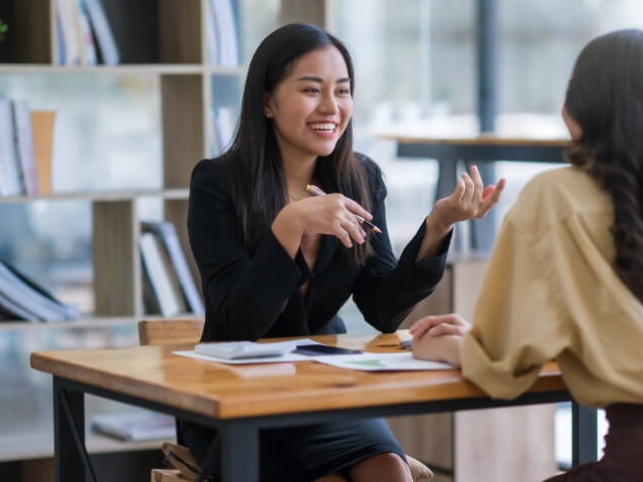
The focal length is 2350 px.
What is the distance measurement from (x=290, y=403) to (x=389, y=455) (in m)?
1.18

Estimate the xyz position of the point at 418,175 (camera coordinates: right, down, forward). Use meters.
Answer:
(0.40, -0.27, 9.65)

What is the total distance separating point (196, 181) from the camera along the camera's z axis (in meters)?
4.74

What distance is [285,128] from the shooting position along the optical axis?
15.7 feet

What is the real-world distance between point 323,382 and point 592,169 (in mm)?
514

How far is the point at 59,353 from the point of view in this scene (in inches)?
161

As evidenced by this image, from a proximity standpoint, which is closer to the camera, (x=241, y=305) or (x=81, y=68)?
(x=241, y=305)

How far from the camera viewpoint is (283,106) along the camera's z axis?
4.77m

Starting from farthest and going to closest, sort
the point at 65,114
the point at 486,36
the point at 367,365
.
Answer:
the point at 486,36, the point at 65,114, the point at 367,365

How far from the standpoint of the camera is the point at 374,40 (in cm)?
968

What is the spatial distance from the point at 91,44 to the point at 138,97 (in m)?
1.59

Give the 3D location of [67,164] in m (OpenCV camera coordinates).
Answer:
(-0.87, -0.26, 8.04)

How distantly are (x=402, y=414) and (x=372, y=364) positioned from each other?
362mm

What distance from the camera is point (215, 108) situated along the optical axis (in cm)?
701

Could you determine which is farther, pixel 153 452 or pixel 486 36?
pixel 486 36

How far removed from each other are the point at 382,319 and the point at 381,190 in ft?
1.25

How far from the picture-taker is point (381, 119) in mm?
9654

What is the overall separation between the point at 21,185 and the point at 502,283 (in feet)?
10.8

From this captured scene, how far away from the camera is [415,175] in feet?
31.6

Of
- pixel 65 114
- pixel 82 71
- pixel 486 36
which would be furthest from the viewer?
pixel 486 36

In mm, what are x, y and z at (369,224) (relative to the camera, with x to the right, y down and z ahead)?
(100, -35, 4913)

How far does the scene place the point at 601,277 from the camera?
3.30 m

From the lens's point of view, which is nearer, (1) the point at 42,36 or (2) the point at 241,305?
(2) the point at 241,305
